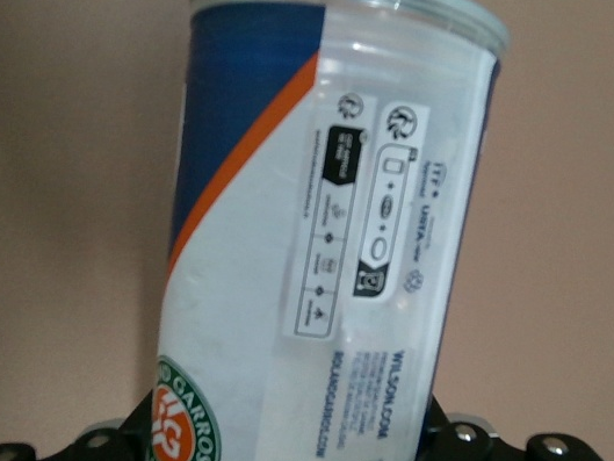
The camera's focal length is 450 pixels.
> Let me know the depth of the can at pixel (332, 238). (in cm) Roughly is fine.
9
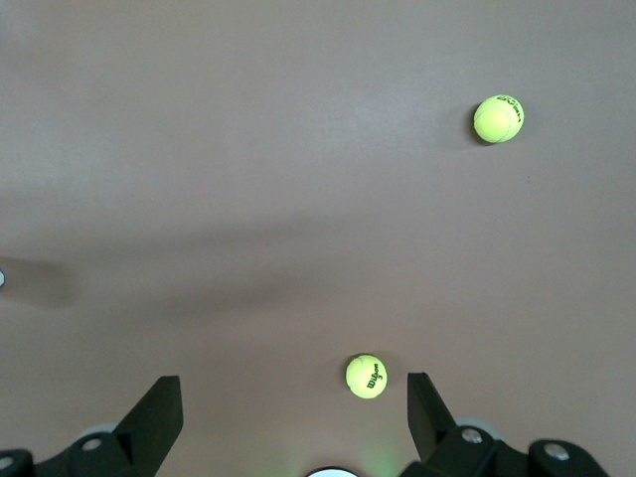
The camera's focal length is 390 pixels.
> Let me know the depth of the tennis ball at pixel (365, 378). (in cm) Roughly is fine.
62
